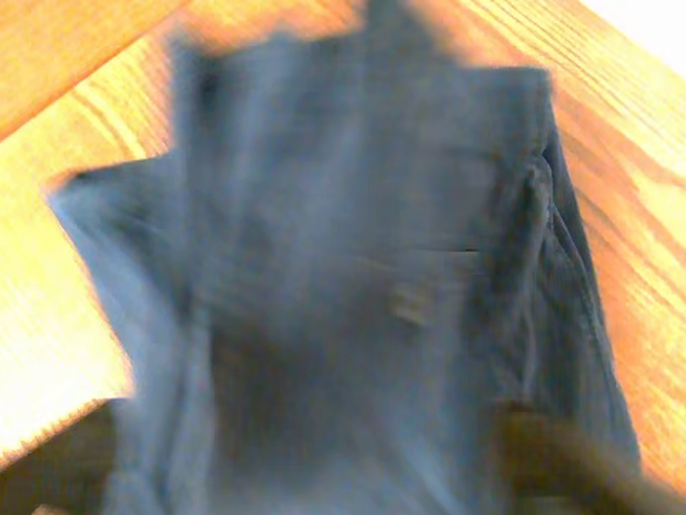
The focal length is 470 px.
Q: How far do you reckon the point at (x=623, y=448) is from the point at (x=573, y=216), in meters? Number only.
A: 0.153
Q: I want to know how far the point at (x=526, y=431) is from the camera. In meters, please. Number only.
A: 0.081
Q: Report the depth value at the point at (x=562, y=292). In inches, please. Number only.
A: 12.5
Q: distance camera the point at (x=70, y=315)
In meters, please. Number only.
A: 0.296
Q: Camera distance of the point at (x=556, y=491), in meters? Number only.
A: 0.066
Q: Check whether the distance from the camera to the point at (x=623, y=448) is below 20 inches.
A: Yes.
